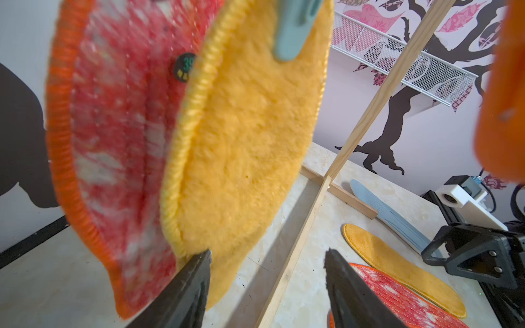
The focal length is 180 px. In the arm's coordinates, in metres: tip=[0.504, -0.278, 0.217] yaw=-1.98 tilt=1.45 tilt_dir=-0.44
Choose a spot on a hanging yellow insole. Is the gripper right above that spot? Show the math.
Hanging yellow insole: at (249, 142)
Going straight down, the gripper lands: below the image
Offset right in the image ≈ -0.019 m
Offset up in the image ≈ 0.030 m
Image right, in the arm's axes = (cos(yaw), sin(yaw)) = (cos(-1.98), sin(-1.98)) = (-0.398, -0.917)
Image up, in the arm's axes = (-sin(yaw), cos(yaw)) = (0.917, -0.398)
Move = offset right × image right + offset up × image up = -0.019 × (-0.398, -0.917) + 0.030 × (0.917, -0.398) = (0.035, 0.005) m
Target = tip + move = (0.504, -0.278) + (0.035, 0.005) = (0.539, -0.273) m
Distance to move = √(0.035² + 0.005²) = 0.035 m
Lined up (within 0.02 m)? 0.035 ≥ 0.02, so no
